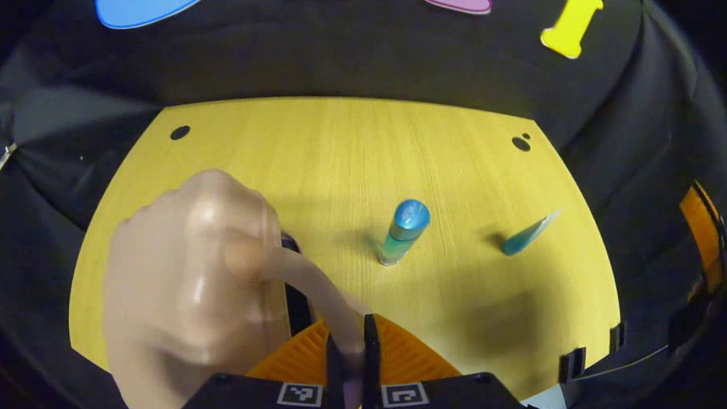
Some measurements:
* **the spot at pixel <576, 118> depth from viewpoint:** 24 in
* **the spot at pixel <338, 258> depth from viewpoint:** 15 in
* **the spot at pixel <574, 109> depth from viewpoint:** 22 in
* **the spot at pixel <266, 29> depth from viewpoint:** 14 in
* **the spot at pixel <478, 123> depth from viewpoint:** 24 in
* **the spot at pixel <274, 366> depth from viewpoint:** 3 in
